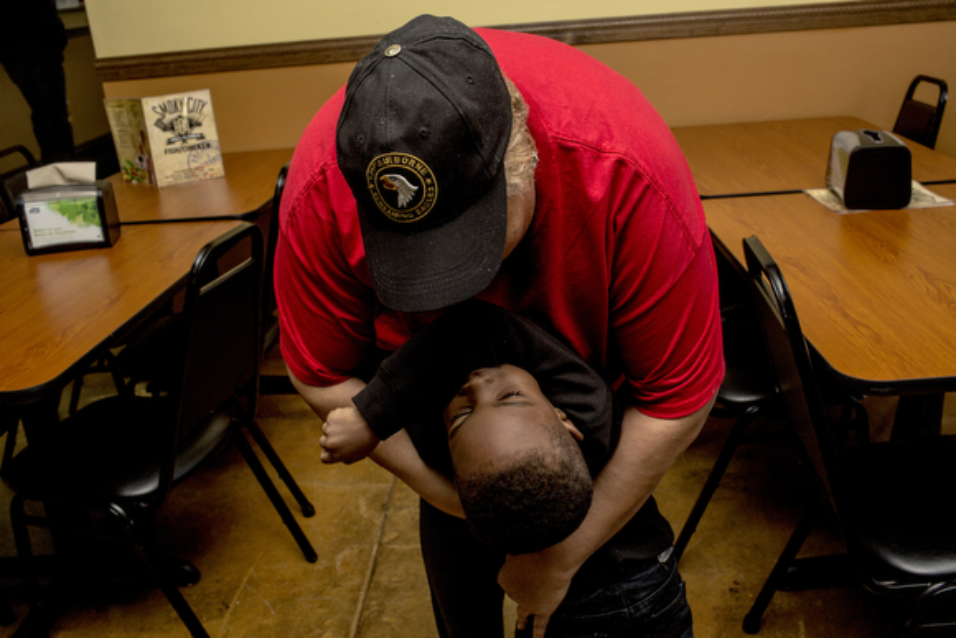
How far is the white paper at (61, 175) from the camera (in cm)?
204.5
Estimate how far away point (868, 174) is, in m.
1.919
